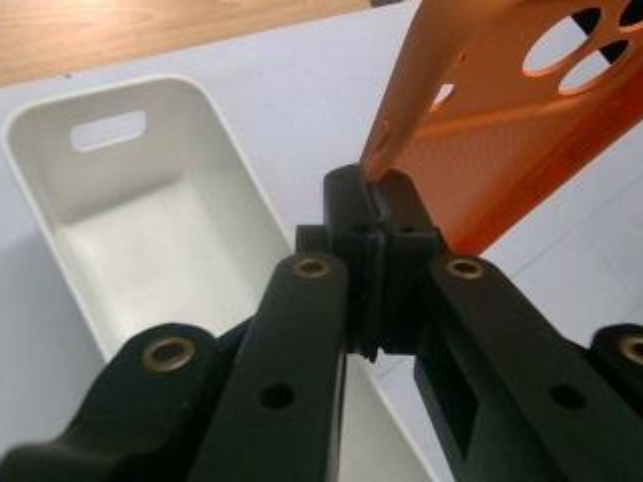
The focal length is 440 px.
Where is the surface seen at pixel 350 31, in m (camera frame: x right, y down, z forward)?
(0.029, -0.205, 0.423)

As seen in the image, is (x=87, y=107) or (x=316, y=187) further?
(x=316, y=187)

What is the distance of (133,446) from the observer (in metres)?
0.05

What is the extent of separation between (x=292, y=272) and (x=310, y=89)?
329 millimetres

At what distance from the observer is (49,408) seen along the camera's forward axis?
0.24m

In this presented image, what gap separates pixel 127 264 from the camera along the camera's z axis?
0.905ft

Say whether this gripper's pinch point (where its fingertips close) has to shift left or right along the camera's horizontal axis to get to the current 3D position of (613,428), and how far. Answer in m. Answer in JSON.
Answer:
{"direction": "right", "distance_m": 0.024}

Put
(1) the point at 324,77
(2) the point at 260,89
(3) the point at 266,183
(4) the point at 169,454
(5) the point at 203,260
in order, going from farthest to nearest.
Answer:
1. (1) the point at 324,77
2. (2) the point at 260,89
3. (3) the point at 266,183
4. (5) the point at 203,260
5. (4) the point at 169,454

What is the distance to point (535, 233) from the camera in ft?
1.30

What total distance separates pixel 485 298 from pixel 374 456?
0.647 feet

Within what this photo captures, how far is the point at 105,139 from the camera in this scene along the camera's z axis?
301 millimetres

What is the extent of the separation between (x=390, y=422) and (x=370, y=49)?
35.0cm

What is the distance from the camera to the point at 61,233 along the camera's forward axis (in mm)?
263

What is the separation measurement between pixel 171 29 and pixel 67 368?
291 millimetres

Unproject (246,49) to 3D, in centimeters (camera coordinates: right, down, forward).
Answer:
(-6.4, -16.4, 37.4)

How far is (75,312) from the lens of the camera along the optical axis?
258 millimetres

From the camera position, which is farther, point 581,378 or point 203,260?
point 203,260

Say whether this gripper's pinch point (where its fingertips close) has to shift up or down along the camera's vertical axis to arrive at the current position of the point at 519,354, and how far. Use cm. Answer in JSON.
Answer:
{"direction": "down", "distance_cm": 2.0}

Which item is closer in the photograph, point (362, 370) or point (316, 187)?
point (362, 370)

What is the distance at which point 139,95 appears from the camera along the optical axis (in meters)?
0.23

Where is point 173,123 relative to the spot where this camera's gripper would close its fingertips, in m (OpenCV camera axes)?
(-0.095, -0.065, 0.152)

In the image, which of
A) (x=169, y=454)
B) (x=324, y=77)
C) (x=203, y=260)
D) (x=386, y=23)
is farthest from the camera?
(x=386, y=23)

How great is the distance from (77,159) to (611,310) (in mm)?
443

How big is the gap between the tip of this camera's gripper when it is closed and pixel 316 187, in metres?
0.24

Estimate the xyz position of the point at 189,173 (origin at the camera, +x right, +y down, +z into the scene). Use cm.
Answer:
(-9.1, -4.7, 30.4)

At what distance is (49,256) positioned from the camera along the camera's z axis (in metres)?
0.27

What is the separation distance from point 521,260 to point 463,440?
348 millimetres
